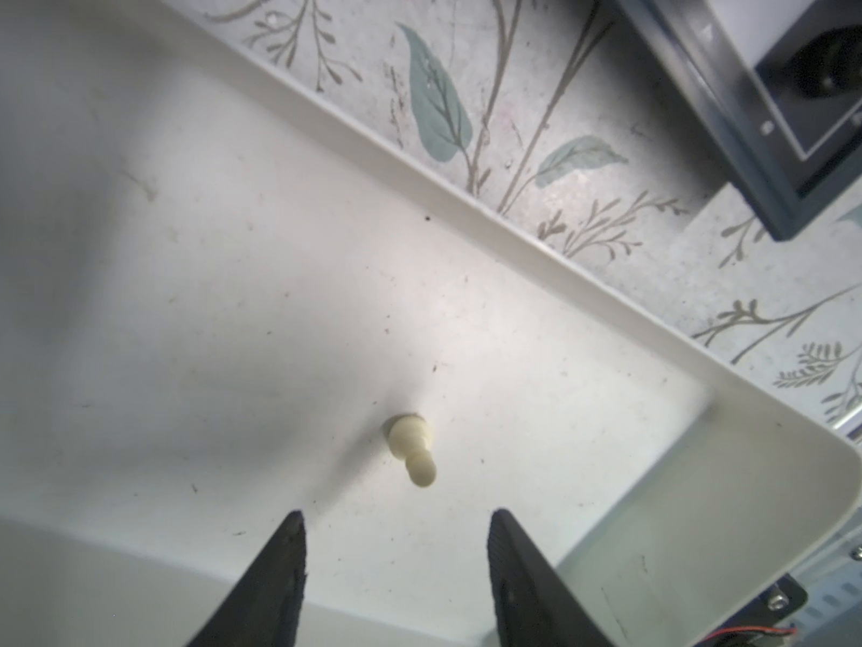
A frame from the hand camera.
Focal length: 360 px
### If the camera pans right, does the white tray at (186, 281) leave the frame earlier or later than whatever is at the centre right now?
earlier

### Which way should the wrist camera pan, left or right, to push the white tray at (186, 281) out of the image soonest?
right

